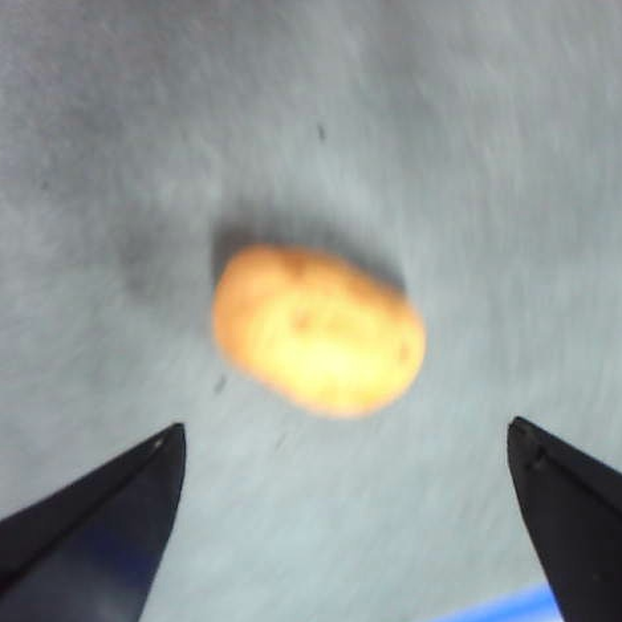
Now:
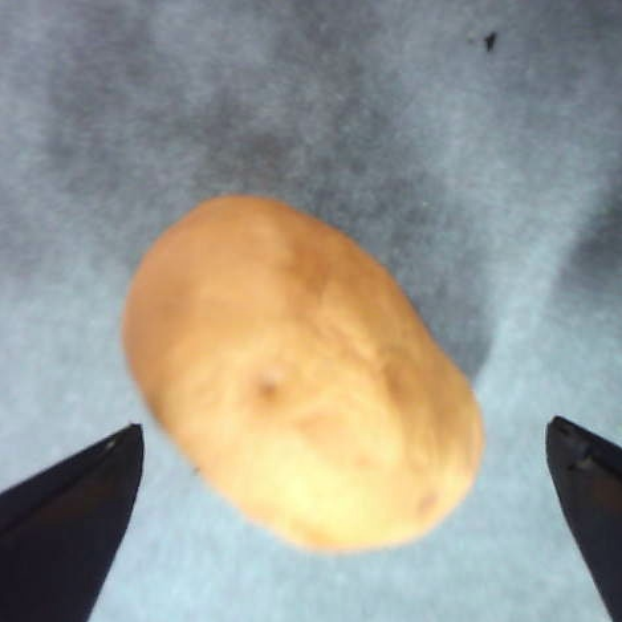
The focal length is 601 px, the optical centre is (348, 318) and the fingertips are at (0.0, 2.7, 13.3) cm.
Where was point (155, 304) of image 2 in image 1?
[229, 314]
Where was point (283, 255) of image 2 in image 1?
[280, 262]
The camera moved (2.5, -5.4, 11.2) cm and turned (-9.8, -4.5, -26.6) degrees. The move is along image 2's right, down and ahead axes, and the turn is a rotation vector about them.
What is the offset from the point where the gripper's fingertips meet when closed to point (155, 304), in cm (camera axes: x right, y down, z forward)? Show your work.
Same point in image 1: (229, 314)
Lens distortion: small
Corrected for the turn = (229, 314) rotated by (9.8, 4.5, 26.6) degrees = (312, 171)
Disparity in x = 312 - 155 = 157 px
Pixels from centre = 312 - 348 = -36 px
Depth = (focal length × move right - pixels from centre × move ahead) / disparity = (601 × 2.5 - (-36) × 11.2) / 157 = (1502.5 - (-403.2)) / 157 = 1905.7 / 157 = 12.1 cm
Right of the camera = (x - centre x) × depth / focal length = (155 - 348) × 12.1 / 601 = -3.9 cm
Down from the camera = (y - centre y) × depth / focal length = (304 - 318) × 12.1 / 601 = -0.3 cm
From the fingertips = (right, down, depth) - fingertips = (-3.9, -0.3, 12.1) - (0.0, 2.7, 13.3) = (-3.9, -3.0, -1.2) cm
Would closing now pinch that exact spot? no
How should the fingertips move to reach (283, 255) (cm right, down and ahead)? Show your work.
Same point in image 1: (280, 262)
Lens distortion: small
Corrected for the turn = (280, 262) rotated by (9.8, 4.5, 26.6) degrees = (382, 145)
Disparity in y = 145 - 255 = -110 px
Pixels from centre = 145 - 318 = -173 px
Depth = (focal length × move down - pixels from centre × move ahead) / disparity = (601 × (-5.4) - (-173) × 11.2) / (-110) = (-3245.4 - (-1937.6)) / (-110) = -1307.8 / (-110) = 11.9 cm
Right of the camera = (x - centre x) × depth / focal length = (283 - 348) × 11.9 / 601 = -1.3 cm
Down from the camera = (y - centre y) × depth / focal length = (255 - 318) × 11.9 / 601 = -1.2 cm
From the fingertips = (right, down, depth) - fingertips = (-1.3, -1.2, 11.9) - (0.0, 2.7, 13.3) = (-1.3, -3.9, -1.4) cm
Would closing now pinch that exact spot? no
